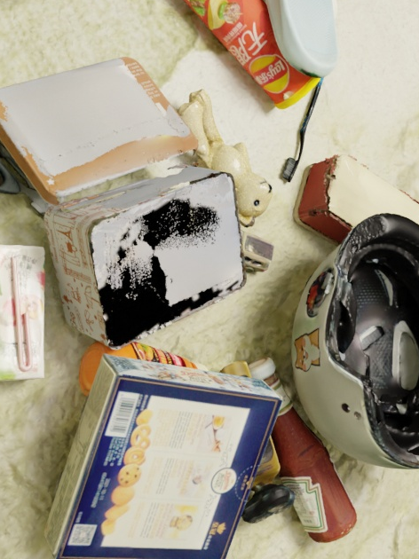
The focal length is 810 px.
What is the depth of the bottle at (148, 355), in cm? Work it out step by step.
Opposite edges: (80, 390), (193, 362)
Real size: about 11.5 cm
Size in the image = sqrt((193 - 80)^2 + (390 - 362)^2) = 116 px
Depth = focal length * real size / size in the image = 810 * 11.5 / 116 = 80.3 cm
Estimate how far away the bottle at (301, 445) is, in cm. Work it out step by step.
Opposite edges: (255, 361), (338, 539)
Real size: about 21.2 cm
Size in the image = sqrt((338 - 255)^2 + (539 - 361)^2) = 196 px
Depth = focal length * real size / size in the image = 810 * 21.2 / 196 = 87.6 cm
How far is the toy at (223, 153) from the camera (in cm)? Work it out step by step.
Opposite edges: (185, 103), (262, 213)
Real size: about 14.7 cm
Size in the image = sqrt((262 - 185)^2 + (213 - 103)^2) = 134 px
Depth = focal length * real size / size in the image = 810 * 14.7 / 134 = 88.9 cm
